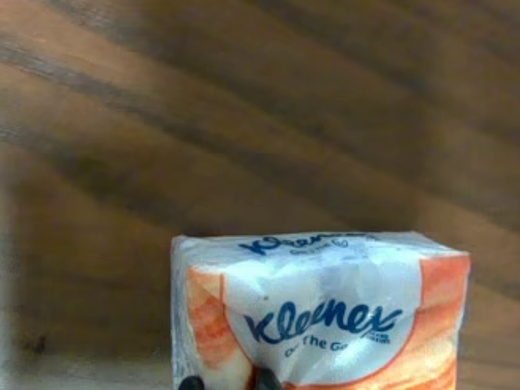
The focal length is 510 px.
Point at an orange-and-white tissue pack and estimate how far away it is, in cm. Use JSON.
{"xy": [326, 307], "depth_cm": 10.0}
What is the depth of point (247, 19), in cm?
10.0
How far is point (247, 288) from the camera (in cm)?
9.6
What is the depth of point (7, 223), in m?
0.095
